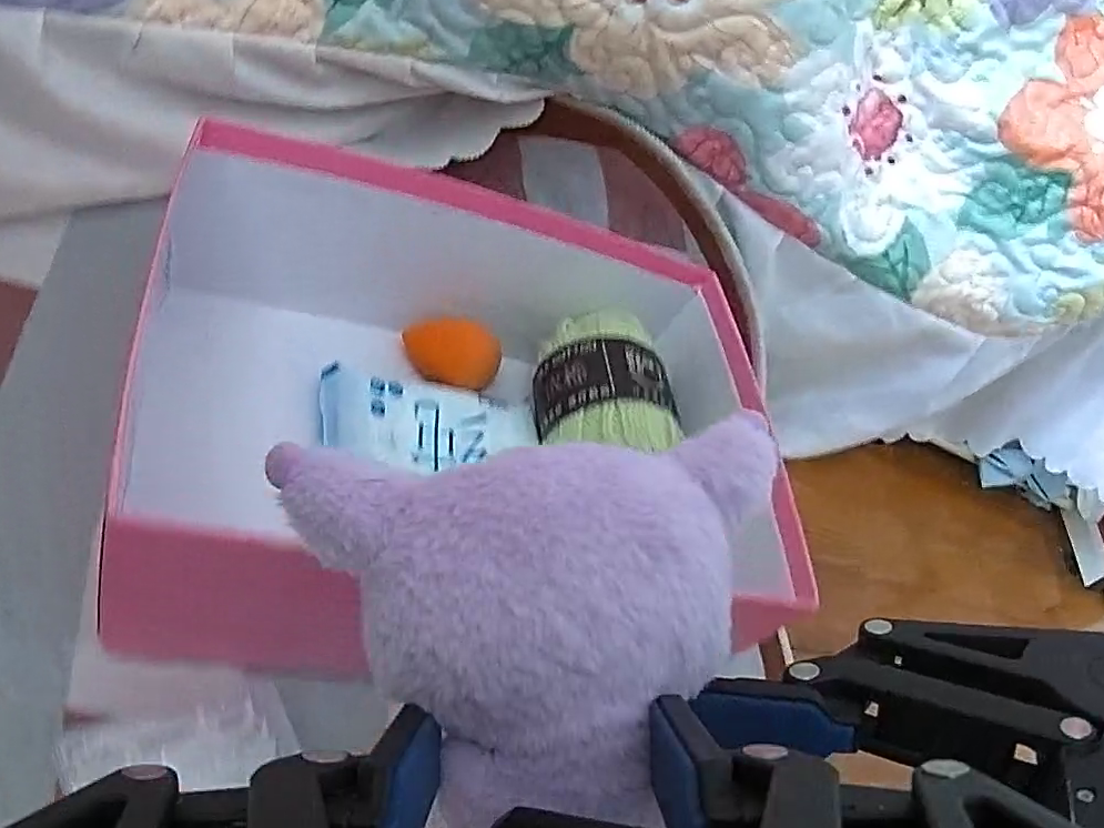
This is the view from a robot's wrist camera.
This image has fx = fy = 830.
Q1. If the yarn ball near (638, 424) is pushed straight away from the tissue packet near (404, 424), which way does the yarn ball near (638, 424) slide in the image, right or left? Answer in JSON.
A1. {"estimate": "right"}

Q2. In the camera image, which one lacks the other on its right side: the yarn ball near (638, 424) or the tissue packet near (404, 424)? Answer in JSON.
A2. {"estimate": "the yarn ball"}

